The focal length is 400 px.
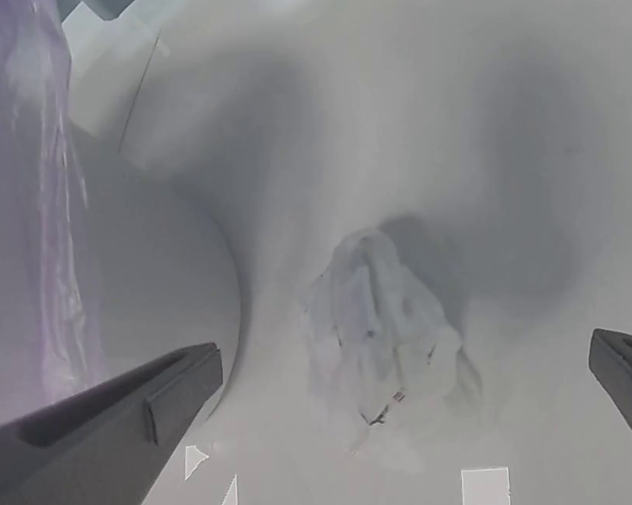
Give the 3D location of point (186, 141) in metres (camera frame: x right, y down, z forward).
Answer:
(-0.110, -0.088, 0.329)

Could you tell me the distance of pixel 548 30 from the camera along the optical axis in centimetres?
21.5

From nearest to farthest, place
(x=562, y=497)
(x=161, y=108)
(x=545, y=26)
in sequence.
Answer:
(x=562, y=497) → (x=545, y=26) → (x=161, y=108)

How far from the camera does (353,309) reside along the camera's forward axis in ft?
0.536

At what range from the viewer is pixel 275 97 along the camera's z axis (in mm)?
300

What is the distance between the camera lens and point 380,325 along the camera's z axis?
159 mm

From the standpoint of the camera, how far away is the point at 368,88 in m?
0.266

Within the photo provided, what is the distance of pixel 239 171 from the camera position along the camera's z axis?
0.975 feet

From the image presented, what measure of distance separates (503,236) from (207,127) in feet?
0.801

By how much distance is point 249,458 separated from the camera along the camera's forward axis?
24.9cm

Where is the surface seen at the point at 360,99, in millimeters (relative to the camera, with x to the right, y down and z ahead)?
(29, -106, 266)

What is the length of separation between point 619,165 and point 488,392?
147mm

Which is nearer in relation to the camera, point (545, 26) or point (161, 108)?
point (545, 26)

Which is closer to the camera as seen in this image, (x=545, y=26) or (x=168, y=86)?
(x=545, y=26)

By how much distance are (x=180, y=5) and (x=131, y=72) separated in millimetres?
92

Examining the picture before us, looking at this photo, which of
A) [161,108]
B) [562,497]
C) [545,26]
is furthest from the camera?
[161,108]

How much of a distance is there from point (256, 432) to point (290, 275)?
0.099 m

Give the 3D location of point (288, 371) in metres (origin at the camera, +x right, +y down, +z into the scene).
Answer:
(-0.018, 0.071, 0.250)

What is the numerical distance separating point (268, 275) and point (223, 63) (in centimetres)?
19.8

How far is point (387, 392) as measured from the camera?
155 mm

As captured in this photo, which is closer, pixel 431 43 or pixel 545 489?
pixel 545 489

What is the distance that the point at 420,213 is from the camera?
0.233m

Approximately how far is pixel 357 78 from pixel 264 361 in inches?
7.96
